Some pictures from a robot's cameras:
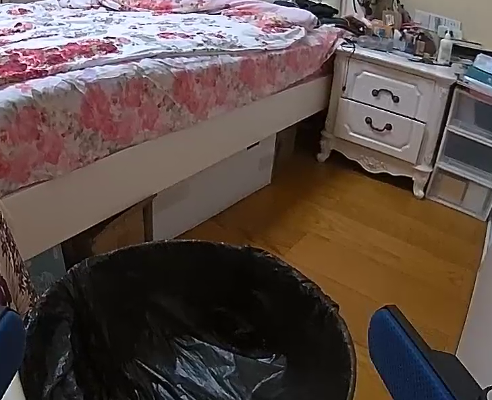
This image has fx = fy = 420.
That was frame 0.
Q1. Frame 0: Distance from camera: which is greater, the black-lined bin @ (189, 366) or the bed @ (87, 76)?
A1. the bed

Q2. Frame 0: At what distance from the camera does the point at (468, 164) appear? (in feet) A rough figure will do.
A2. 5 feet

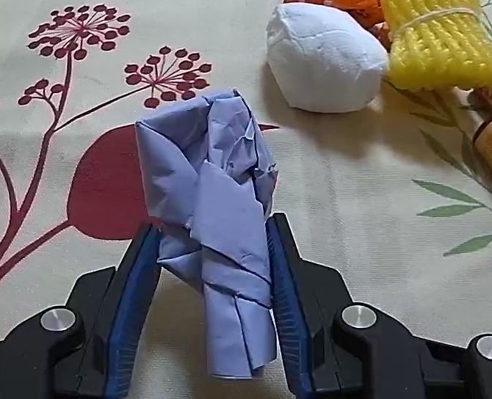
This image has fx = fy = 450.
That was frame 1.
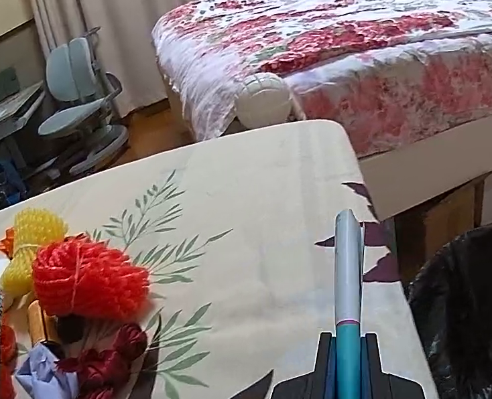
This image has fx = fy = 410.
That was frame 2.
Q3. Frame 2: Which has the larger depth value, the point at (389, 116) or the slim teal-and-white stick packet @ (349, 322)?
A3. the point at (389, 116)

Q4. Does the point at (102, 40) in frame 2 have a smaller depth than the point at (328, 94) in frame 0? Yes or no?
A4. no

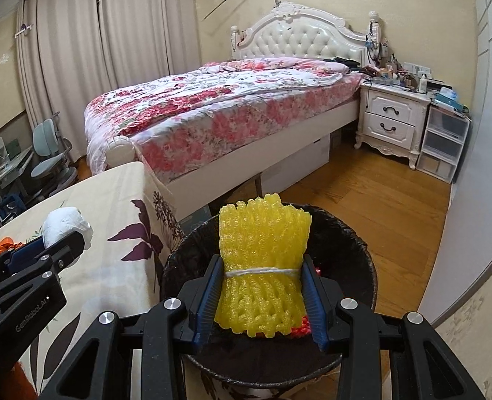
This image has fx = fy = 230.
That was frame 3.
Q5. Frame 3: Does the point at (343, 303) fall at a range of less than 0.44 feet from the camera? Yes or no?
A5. yes

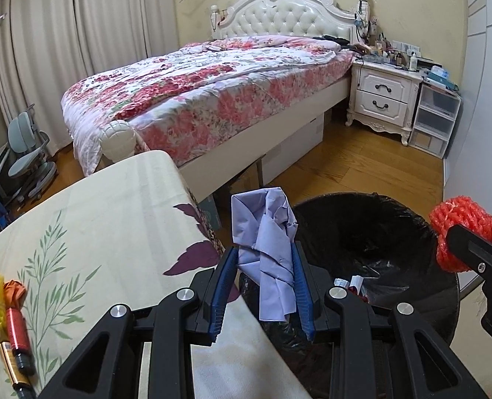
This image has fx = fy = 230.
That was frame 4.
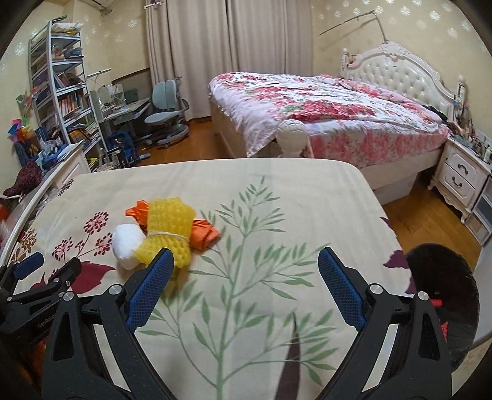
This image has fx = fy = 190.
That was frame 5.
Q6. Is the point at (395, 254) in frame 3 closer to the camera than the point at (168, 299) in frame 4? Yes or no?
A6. no

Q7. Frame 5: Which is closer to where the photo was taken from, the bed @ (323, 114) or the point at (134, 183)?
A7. the point at (134, 183)

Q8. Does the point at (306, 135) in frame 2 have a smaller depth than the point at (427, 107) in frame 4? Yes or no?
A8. yes

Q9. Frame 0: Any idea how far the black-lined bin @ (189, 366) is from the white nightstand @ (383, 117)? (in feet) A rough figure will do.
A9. 5 feet

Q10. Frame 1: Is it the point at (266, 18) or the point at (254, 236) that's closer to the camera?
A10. the point at (254, 236)

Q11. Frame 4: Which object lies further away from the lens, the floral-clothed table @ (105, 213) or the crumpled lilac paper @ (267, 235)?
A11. the floral-clothed table

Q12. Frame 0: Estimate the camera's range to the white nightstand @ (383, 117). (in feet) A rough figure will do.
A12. 6 feet

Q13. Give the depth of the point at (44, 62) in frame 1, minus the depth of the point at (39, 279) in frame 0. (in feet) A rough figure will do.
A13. -2 feet

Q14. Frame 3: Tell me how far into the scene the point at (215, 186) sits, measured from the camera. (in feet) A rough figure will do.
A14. 3 feet

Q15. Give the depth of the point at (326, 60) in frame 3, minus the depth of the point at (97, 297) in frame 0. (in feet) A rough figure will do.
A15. 4 feet

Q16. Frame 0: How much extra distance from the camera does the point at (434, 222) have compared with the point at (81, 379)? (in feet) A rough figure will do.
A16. 4 feet

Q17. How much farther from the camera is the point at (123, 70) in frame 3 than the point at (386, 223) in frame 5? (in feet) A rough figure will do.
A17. 7 feet

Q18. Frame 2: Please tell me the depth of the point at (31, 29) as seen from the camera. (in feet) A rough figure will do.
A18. 8 feet

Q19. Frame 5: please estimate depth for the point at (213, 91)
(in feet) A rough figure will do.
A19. 5 feet

